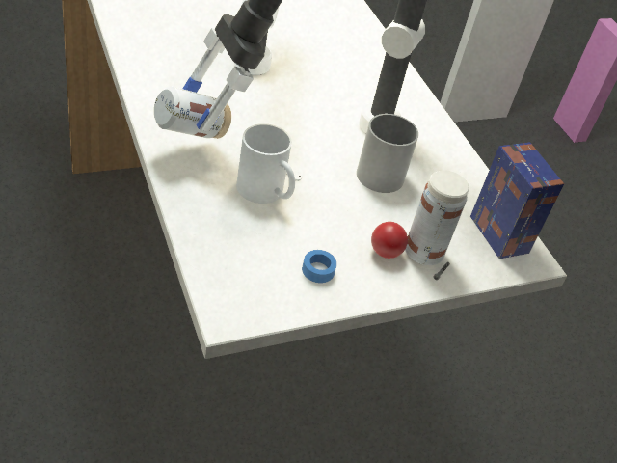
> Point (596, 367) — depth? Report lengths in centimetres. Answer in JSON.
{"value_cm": 219}
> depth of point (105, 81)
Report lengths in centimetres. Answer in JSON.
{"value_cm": 222}
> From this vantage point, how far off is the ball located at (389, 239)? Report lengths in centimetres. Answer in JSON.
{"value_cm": 120}
